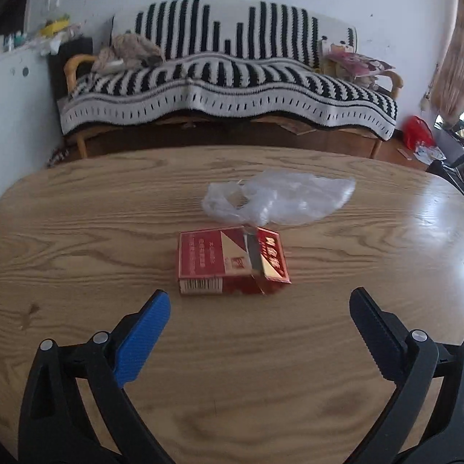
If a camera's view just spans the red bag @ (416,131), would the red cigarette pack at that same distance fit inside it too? Yes
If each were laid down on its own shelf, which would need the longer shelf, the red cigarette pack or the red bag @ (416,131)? The red bag
